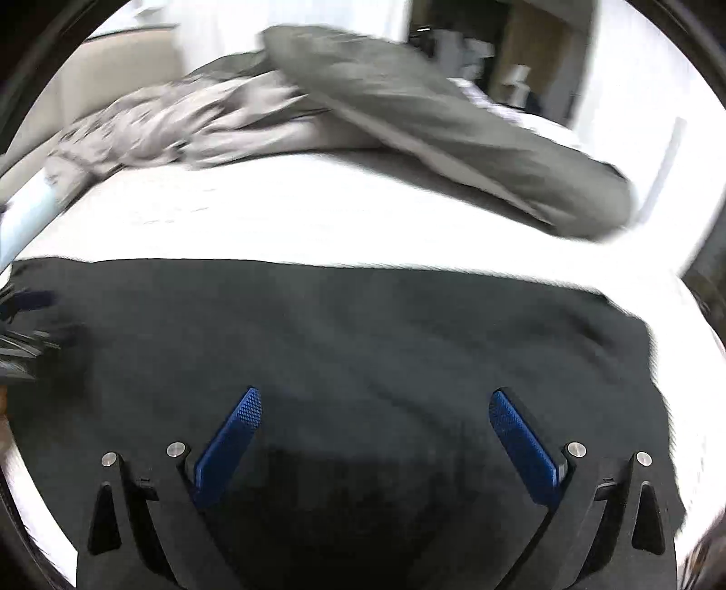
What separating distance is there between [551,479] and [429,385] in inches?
4.38

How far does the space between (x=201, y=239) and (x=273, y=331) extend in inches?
7.89

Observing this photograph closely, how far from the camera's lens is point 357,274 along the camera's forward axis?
227mm

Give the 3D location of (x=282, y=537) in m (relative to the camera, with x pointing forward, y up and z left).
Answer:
(0.099, -0.114, 0.045)

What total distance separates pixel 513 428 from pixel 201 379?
0.18m

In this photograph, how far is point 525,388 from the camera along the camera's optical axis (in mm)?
162

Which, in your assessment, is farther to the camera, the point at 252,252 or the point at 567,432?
the point at 252,252

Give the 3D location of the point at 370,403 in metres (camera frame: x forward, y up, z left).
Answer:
(0.155, -0.054, 0.001)

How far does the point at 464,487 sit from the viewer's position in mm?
123

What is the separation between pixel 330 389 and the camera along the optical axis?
158 mm

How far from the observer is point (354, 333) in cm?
18.6

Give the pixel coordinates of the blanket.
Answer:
[182,123]

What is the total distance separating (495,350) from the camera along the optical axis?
0.18 metres

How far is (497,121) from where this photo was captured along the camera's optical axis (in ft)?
1.06

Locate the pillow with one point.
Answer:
[454,132]

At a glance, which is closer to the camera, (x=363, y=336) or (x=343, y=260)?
(x=363, y=336)

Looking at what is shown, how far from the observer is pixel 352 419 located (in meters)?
0.15

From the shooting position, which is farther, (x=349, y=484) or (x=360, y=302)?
(x=360, y=302)
